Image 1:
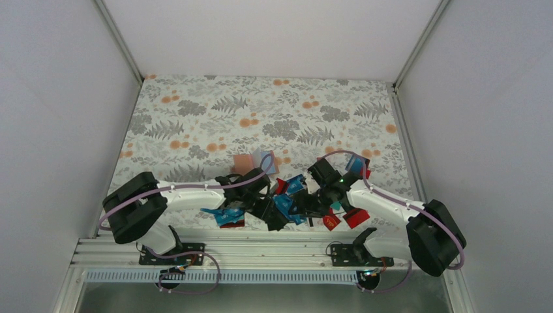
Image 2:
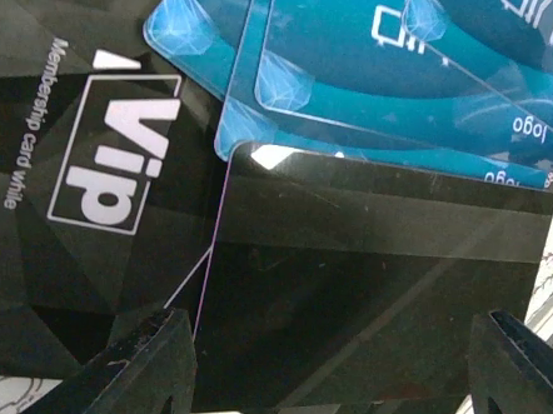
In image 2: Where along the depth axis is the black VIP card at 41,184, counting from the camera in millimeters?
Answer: 91mm
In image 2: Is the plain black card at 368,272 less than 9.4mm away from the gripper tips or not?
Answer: no
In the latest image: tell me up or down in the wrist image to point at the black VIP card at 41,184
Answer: up
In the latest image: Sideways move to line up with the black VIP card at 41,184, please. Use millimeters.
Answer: left: 49mm
